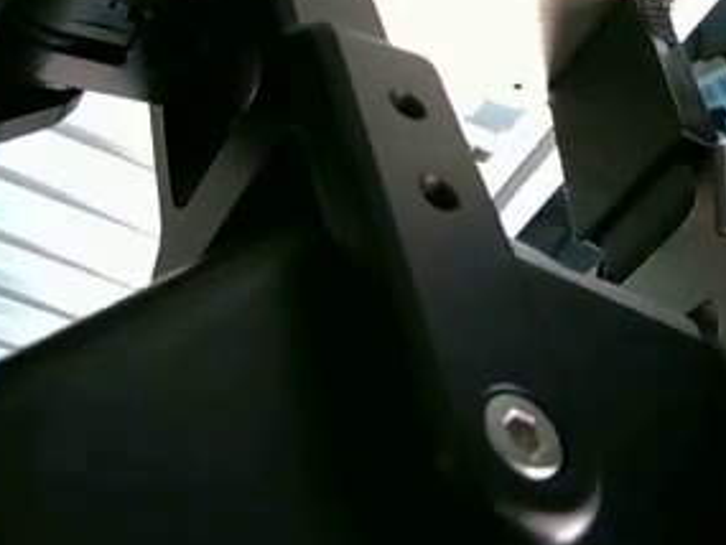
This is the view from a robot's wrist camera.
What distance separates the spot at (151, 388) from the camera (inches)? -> 2.7
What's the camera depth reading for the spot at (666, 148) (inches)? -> 5.2
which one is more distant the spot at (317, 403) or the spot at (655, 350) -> spot at (655, 350)
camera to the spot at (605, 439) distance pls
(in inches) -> 3.3
